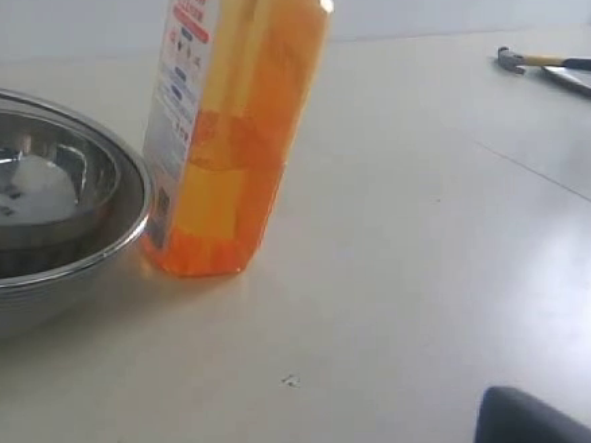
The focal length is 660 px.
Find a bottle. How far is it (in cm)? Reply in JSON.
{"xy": [244, 39], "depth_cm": 34.7}
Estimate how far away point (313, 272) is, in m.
0.494
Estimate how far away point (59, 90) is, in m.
0.656
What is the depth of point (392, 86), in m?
0.915
